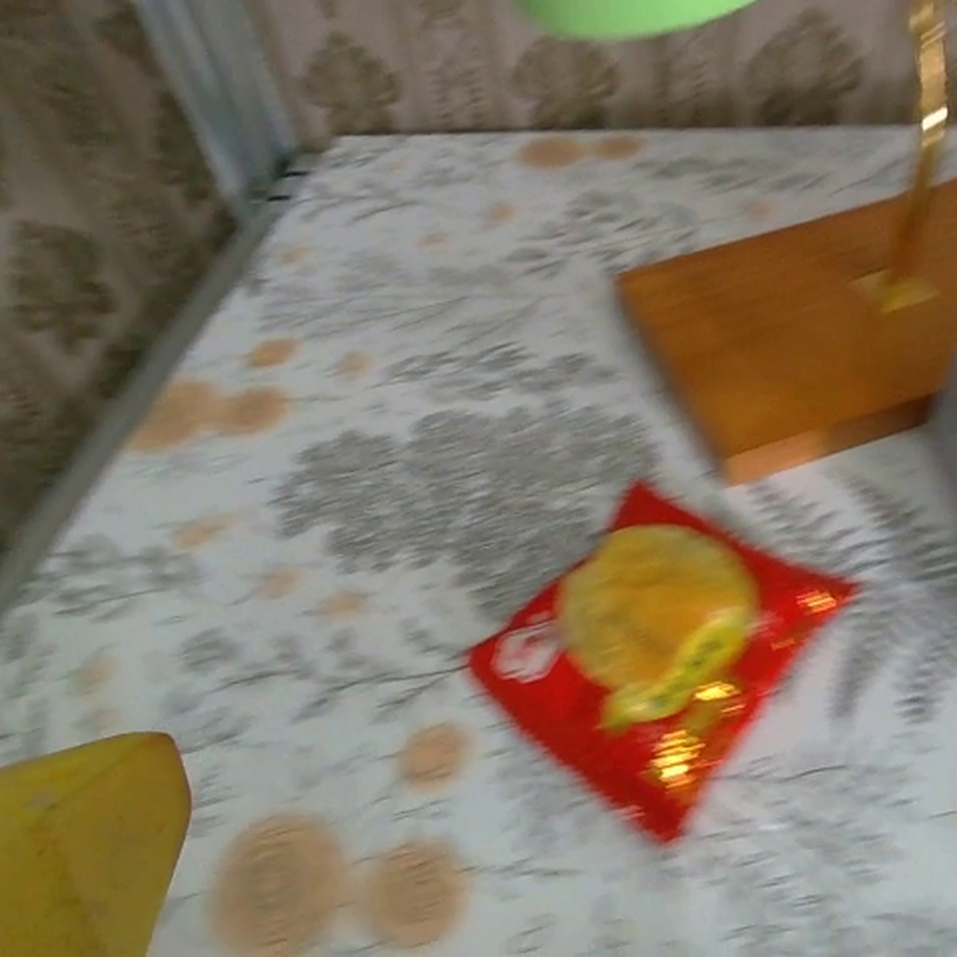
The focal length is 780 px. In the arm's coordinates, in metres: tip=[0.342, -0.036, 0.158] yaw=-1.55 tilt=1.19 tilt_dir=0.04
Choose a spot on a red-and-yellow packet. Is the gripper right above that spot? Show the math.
Red-and-yellow packet: at (660, 648)
Where the gripper would land: below the picture
Error right in the picture ≈ 0.020 m
Error up in the picture ≈ 0.081 m
Picture right, in the arm's axes = (cos(yaw), sin(yaw)) = (cos(-1.55), sin(-1.55)) = (0.021, -1.000)
Picture up, in the arm's axes = (-sin(yaw), cos(yaw)) = (1.000, 0.021)
Move = error right * picture right + error up * picture up = 0.020 * (0.021, -1.000) + 0.081 * (1.000, 0.021) = (0.081, -0.018) m
New position = tip + move = (0.342, -0.036) + (0.081, -0.018) = (0.423, -0.054) m
Length of the move = sqrt(0.081^2 + (-0.018)^2) = 0.083 m
Lined up (within 0.02 m)? 0.083 >= 0.02, so no
